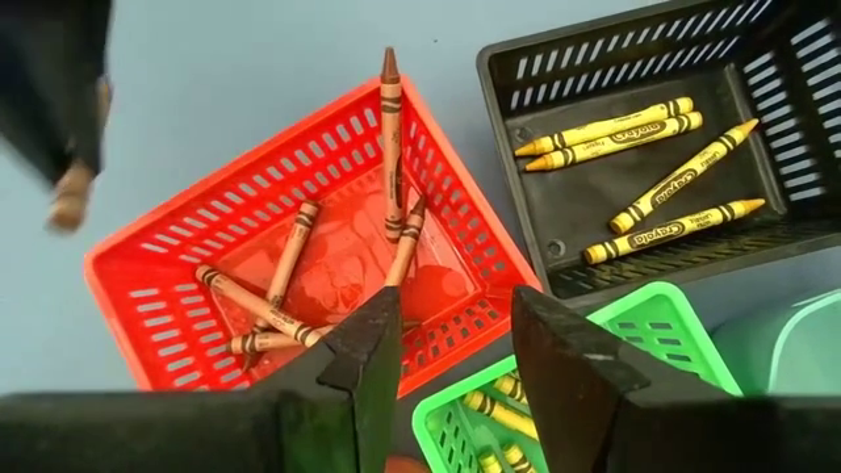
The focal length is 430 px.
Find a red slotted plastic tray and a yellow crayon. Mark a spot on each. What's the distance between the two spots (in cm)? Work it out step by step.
Red slotted plastic tray: at (220, 225), depth ≈ 19.9 cm
Yellow crayon: at (702, 162), depth ≈ 20.9 cm
Difference in the image plane ≈ 23.5 cm
Depth difference = 20.9 − 19.9 = 1.0 cm
Distance = √(difference in the image plane² + depth difference²) = √(23.5² + 1.0²) = 23.5 cm
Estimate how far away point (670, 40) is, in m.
0.192
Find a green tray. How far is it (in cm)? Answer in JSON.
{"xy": [652, 317], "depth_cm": 17.4}
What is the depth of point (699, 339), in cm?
15.5
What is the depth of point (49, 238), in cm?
23.3
